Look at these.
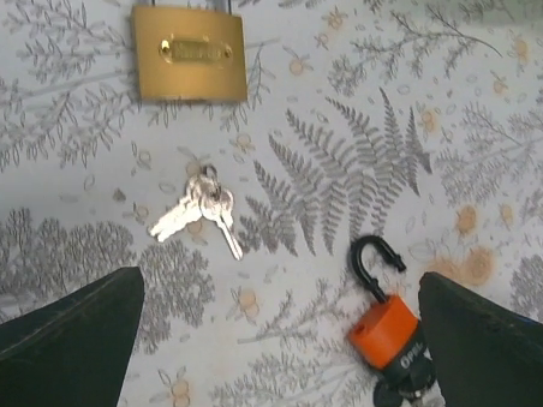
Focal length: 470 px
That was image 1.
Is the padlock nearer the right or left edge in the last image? right
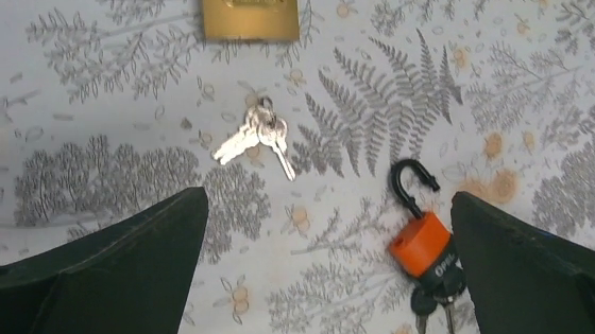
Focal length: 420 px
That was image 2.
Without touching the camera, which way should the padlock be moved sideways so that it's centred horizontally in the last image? left
